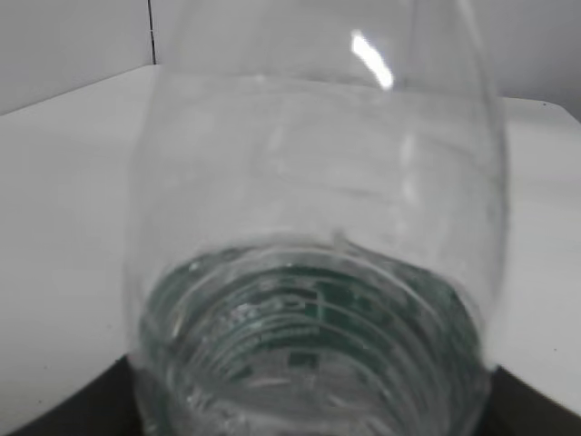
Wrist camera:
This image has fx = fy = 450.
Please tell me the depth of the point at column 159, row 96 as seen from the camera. About 49.4 cm.
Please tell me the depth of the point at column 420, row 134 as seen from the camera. About 44.0 cm.
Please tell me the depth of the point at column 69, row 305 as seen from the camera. About 21.5 cm.
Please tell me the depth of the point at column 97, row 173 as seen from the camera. About 33.8 cm.
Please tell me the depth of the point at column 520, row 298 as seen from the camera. About 23.4 cm.
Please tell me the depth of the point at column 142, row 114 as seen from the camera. About 45.2 cm.
